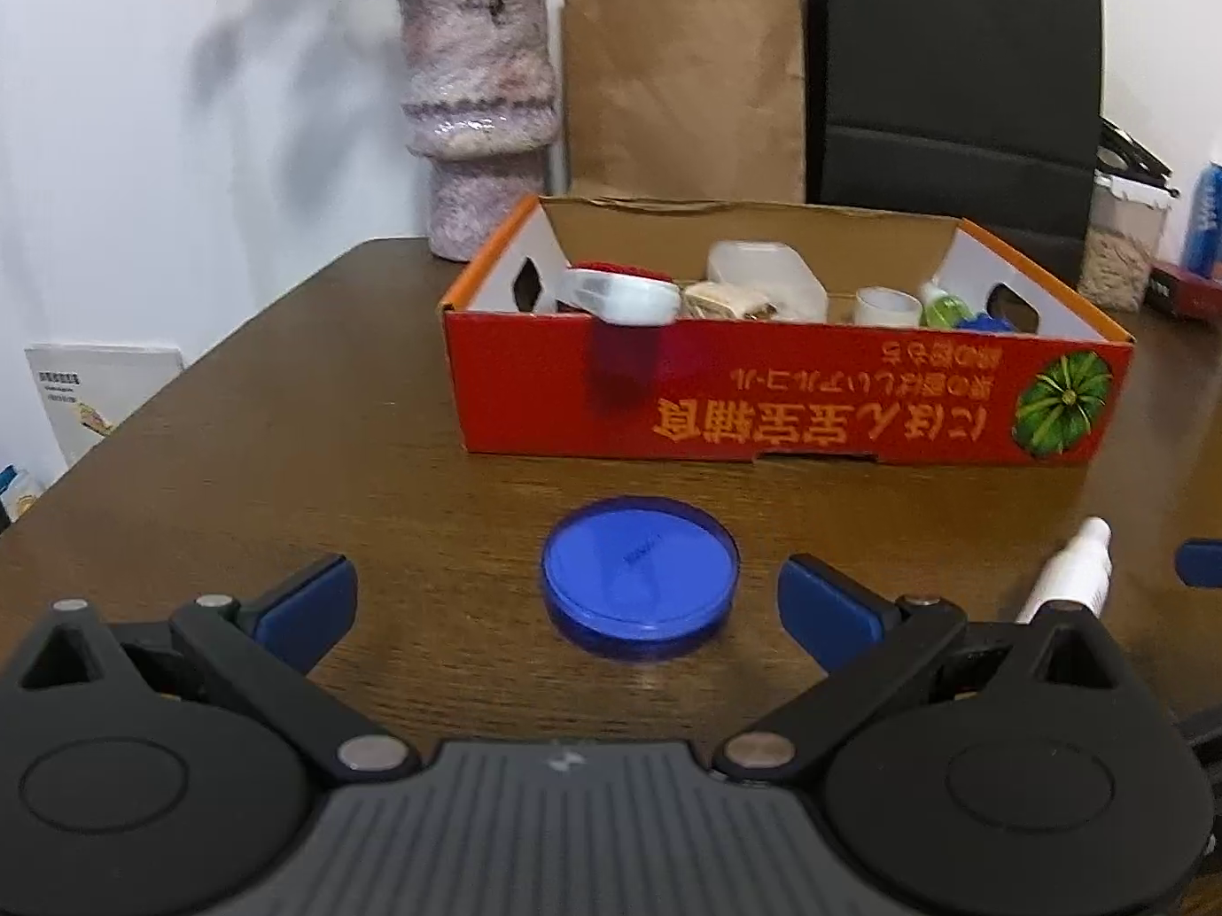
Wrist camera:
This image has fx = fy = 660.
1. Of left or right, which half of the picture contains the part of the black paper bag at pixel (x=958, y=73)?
right
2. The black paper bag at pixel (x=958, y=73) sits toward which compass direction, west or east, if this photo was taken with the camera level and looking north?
east
